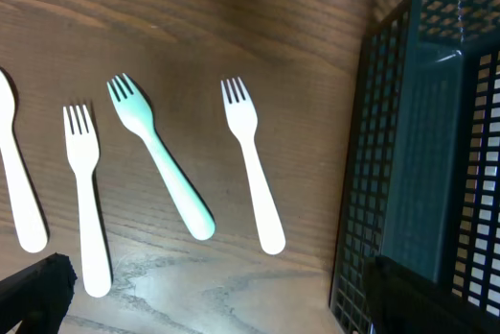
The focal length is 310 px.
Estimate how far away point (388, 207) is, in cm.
20.3
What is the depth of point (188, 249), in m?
0.274
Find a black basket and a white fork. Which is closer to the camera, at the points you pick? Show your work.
Black basket: pixel (430, 214), depth ≈ 28.8 cm
White fork: pixel (81, 140), depth ≈ 26.2 cm
Compare the depths: 26.2 < 28.8
Answer: white fork
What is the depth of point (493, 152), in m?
0.254
